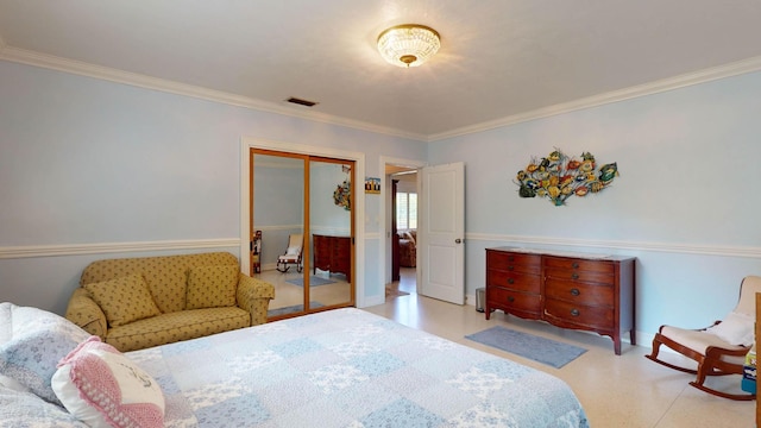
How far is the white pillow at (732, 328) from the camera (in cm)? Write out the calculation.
Opposite edges: (705, 331), (753, 331)
Real span ≈ 36.1 cm
Span in pixels = 753 - 705 = 48 px
Focal length ≈ 360 px
Depth = focal length × real span / span in pixels = 360 × 36.1 / 48 = 270.8 cm
